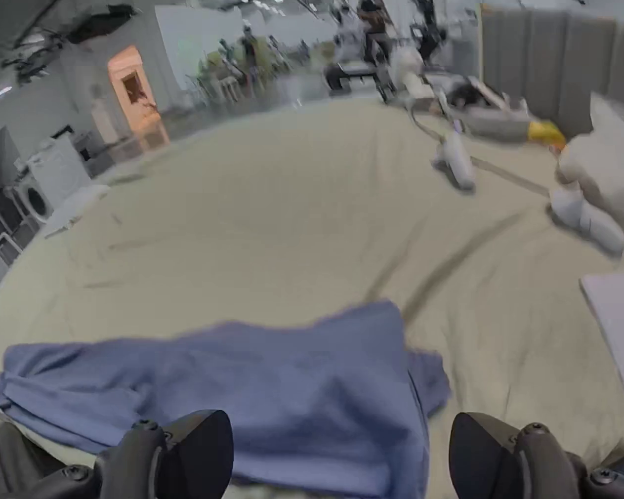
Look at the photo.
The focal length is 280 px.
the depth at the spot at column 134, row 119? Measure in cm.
It's about 632 centimetres away.
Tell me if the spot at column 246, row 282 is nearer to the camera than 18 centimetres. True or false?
false
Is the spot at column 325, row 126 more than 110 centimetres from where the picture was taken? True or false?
false
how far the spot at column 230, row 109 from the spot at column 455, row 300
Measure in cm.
Close to 501 centimetres.
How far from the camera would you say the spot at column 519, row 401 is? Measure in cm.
It's about 16 centimetres away.
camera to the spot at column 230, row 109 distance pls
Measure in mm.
Maybe 4349 millimetres.
